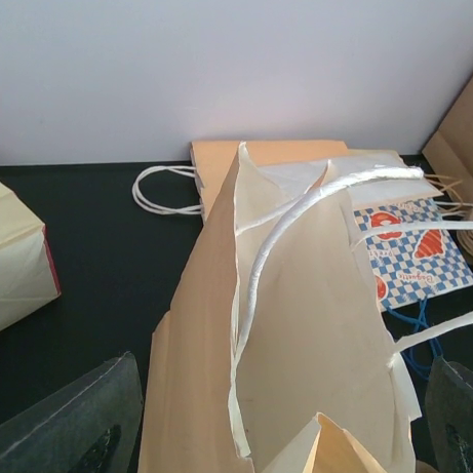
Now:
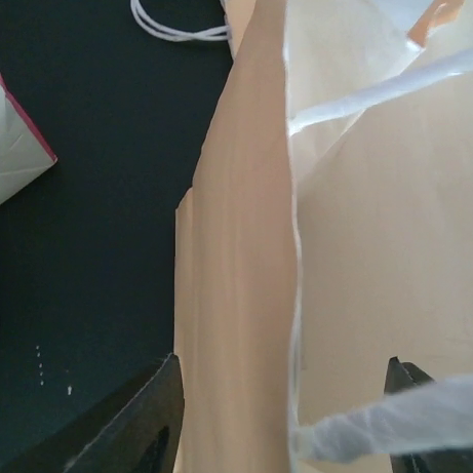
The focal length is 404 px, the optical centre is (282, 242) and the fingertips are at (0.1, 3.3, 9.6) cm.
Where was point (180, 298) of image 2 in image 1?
[152, 402]
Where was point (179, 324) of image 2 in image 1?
[149, 427]
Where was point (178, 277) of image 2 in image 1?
[151, 386]
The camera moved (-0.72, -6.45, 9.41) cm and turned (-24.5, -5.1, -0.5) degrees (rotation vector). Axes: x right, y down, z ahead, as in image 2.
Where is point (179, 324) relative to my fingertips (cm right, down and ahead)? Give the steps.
Same point in image 1: (149, 427)
Lens distortion: small
Corrected for the turn = (149, 427) rotated by (24.5, 5.1, 0.5) degrees = (197, 240)
Shift in y = 240 - 324 = -84 px
Pixels from centre = 240 - 242 = -2 px
Depth = (focal length · move down - pixels from centre · move ahead) / shift = (404 · (-6.45) - (-2) · 9.41) / (-84) = (-2605.8 - (-18.82)) / (-84) = -2586.98 / (-84) = 30.8 cm
Right of the camera ≈ -8.0 cm
Down from the camera ≈ 6.3 cm
Offset = (right, down, depth) - fingertips = (-8.0, 6.3, 30.8) - (0.1, 3.3, 9.6) = (-8.1, 3.0, 21.2) cm
Between the fingers? no
